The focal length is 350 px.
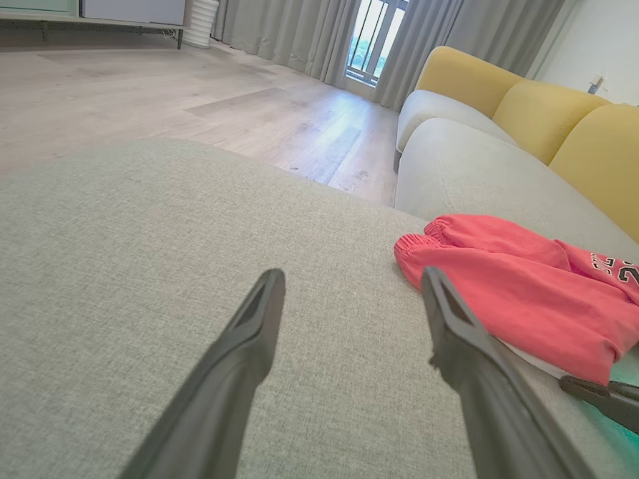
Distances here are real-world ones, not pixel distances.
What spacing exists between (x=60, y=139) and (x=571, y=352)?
4.374 ft

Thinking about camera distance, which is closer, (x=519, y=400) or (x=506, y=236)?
(x=519, y=400)

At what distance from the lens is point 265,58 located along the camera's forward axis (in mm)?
3546

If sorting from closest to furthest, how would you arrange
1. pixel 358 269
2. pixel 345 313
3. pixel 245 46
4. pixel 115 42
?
1. pixel 345 313
2. pixel 358 269
3. pixel 115 42
4. pixel 245 46

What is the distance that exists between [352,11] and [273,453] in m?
3.78

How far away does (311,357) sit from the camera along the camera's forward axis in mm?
195

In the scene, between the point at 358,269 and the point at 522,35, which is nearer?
the point at 358,269

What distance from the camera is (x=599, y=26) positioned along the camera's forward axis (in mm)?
2094

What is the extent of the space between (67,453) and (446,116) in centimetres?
174.8

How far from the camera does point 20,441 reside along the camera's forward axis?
13.4 centimetres

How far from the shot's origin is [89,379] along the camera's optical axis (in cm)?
16.0

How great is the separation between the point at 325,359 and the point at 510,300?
0.15 meters

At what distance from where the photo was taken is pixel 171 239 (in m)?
0.25

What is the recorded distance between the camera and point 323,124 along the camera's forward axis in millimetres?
2178

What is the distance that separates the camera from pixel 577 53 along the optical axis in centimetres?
227.2

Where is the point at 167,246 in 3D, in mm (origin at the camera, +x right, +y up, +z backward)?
(-102, -5, -245)

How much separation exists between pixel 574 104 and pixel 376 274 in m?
1.74

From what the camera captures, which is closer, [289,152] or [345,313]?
[345,313]

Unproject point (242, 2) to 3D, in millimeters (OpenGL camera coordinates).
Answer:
(-711, 2217, -3355)

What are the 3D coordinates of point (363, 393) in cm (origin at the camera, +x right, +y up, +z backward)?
(2.3, -8.3, -18.4)

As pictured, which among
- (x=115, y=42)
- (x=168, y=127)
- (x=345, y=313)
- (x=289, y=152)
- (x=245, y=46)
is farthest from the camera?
(x=245, y=46)

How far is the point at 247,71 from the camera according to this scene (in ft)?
9.05

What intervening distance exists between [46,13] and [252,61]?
178.6 centimetres
